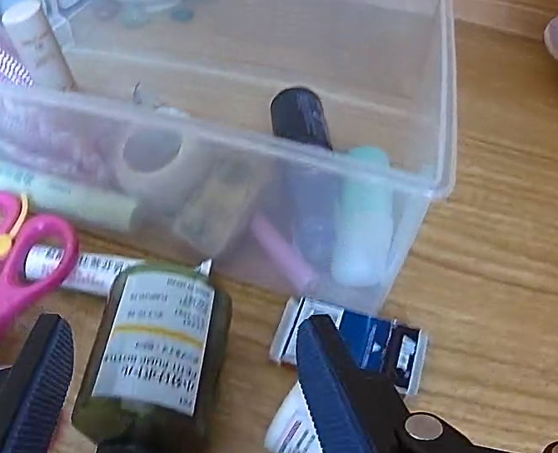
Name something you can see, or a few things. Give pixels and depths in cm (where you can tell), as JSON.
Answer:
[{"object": "clear plastic bin", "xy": [432, 82]}, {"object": "blue-and-white box", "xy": [358, 336]}, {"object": "dark green spray bottle", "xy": [149, 365], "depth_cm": 13.1}]

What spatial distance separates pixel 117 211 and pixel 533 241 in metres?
0.188

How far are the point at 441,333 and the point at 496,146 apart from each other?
0.131m

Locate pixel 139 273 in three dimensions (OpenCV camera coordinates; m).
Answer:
(-0.042, 0.015, 0.154)

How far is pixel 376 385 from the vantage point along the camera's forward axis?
93 millimetres

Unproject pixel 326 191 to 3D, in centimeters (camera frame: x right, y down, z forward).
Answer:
(1.4, -1.0, 15.0)

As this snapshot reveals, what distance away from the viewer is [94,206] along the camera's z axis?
7.77 inches

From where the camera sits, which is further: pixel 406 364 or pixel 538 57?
pixel 538 57

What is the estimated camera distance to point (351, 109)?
285 mm

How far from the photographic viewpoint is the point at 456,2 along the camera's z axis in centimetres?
36.8

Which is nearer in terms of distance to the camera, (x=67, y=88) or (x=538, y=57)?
(x=67, y=88)

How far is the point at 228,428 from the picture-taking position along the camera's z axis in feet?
0.529

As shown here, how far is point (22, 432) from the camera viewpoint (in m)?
0.074

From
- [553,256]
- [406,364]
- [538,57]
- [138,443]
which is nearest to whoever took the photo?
[138,443]

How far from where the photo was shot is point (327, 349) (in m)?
0.104

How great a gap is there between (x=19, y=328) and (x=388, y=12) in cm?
23.4

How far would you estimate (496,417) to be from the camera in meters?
0.167

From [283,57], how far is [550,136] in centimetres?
17.2
